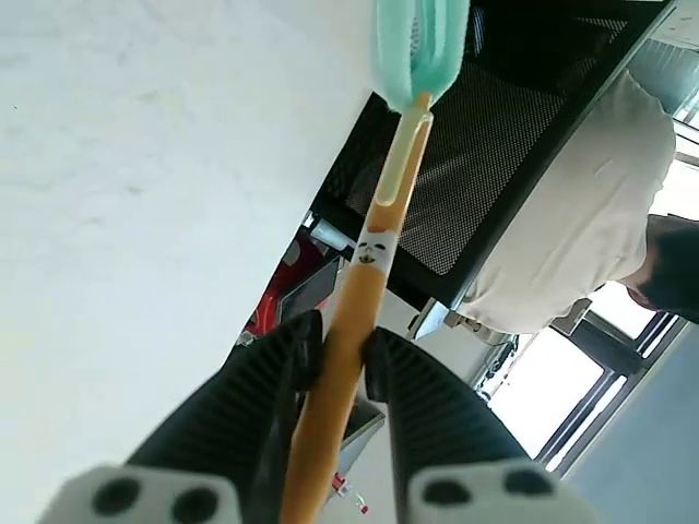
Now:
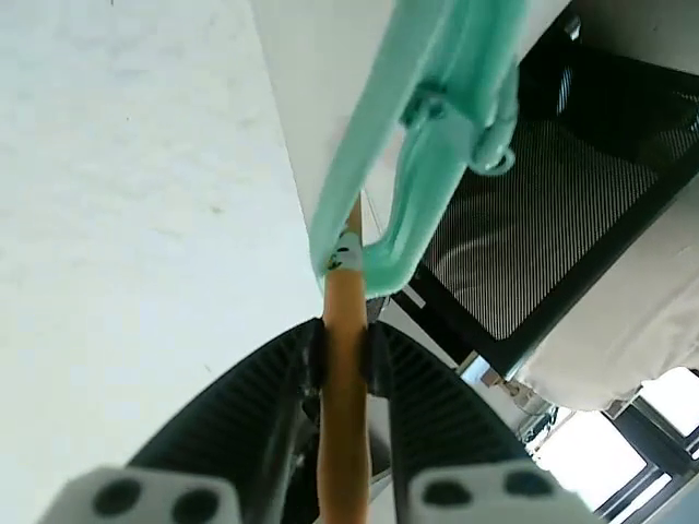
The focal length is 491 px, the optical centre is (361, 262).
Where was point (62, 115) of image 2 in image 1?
out of view
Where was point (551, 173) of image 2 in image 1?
[469, 107]
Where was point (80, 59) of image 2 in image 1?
out of view
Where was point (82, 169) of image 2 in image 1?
out of view
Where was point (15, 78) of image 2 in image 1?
out of view
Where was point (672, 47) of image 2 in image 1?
out of view
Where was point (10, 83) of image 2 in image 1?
out of view
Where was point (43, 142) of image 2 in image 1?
out of view
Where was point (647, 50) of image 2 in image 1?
out of view
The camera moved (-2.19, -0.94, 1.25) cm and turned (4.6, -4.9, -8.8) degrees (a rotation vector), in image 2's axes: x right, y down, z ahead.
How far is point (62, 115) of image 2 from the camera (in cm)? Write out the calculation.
Match in image 1: out of view, so can't triangulate
Depth ≈ 25.6 cm
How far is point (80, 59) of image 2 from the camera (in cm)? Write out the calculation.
Match in image 1: out of view, so can't triangulate
Depth ≈ 24.3 cm
